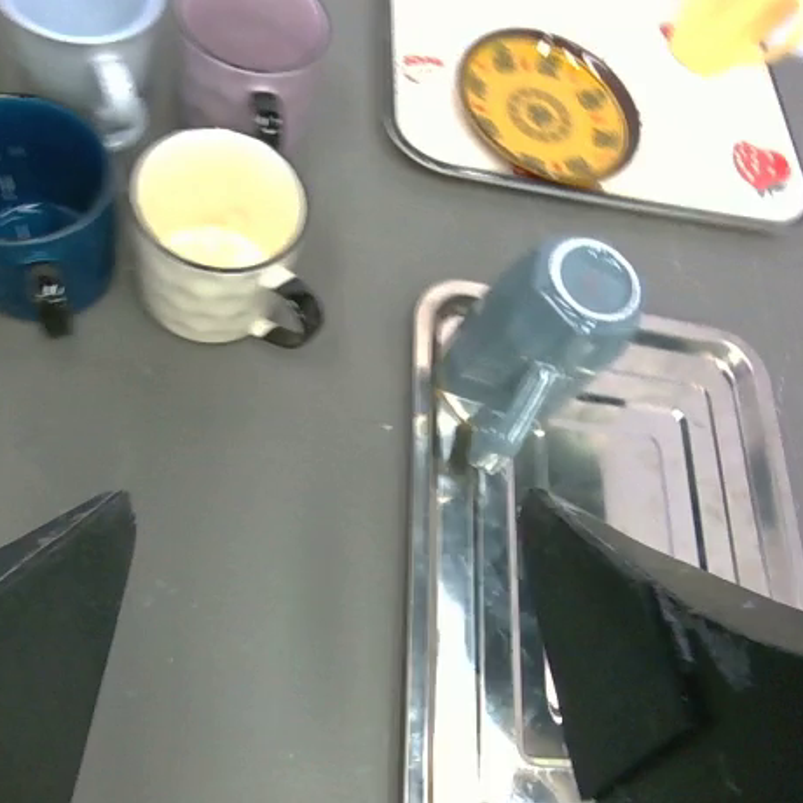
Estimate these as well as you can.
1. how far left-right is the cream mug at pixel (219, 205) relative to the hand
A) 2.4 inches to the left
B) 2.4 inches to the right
A
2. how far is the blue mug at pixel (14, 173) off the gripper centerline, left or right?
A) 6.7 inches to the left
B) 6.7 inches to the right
A
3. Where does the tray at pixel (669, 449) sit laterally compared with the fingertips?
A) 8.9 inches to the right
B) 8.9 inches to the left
A
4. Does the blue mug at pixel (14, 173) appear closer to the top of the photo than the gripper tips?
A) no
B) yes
B
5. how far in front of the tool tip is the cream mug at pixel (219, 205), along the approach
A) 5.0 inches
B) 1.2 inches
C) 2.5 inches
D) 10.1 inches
D
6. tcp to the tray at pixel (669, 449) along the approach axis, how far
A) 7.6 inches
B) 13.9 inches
A
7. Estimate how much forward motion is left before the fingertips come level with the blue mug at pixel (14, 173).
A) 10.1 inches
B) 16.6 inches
A
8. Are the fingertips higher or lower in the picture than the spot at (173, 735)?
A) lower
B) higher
B
